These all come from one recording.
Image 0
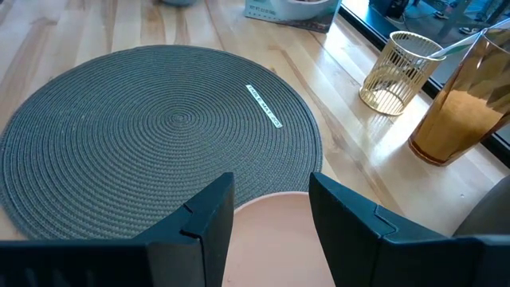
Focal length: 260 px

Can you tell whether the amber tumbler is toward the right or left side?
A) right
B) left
A) right

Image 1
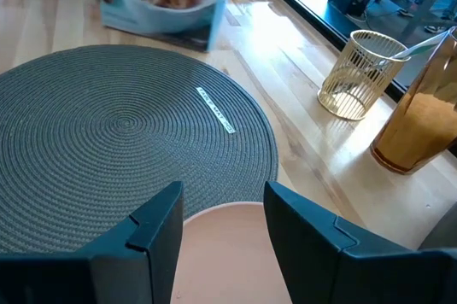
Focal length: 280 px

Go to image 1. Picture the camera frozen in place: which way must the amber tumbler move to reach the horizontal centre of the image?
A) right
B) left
B) left

